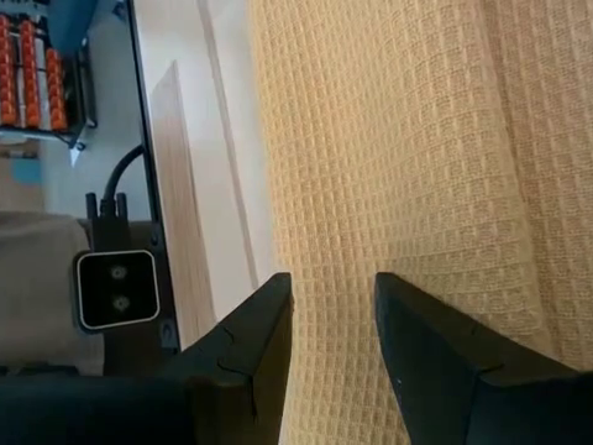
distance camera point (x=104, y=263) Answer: About 0.237 m from the camera.
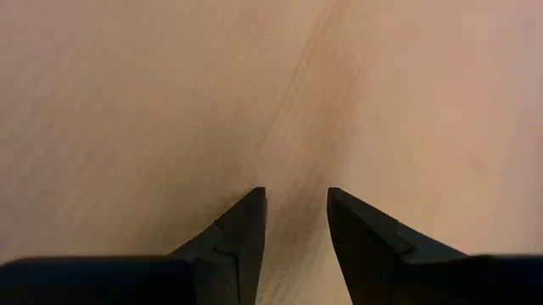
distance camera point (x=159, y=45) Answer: About 0.096 m from the camera.
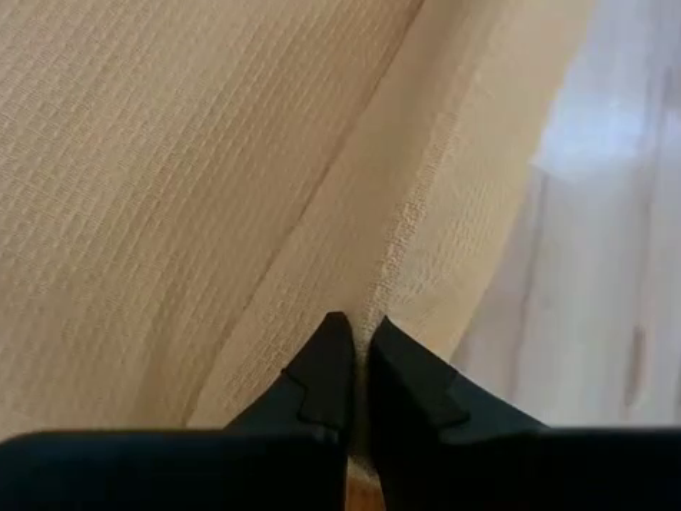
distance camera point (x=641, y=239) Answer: About 0.233 m from the camera.
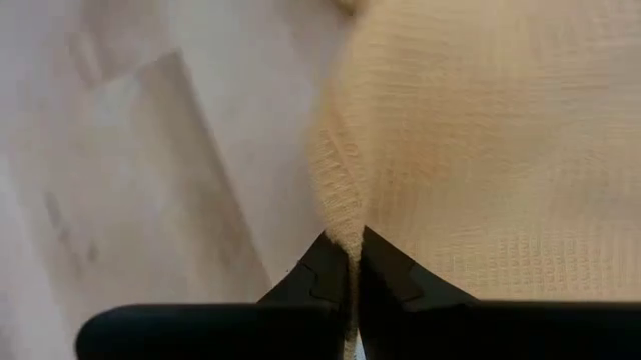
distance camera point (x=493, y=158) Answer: About 0.132 m from the camera.
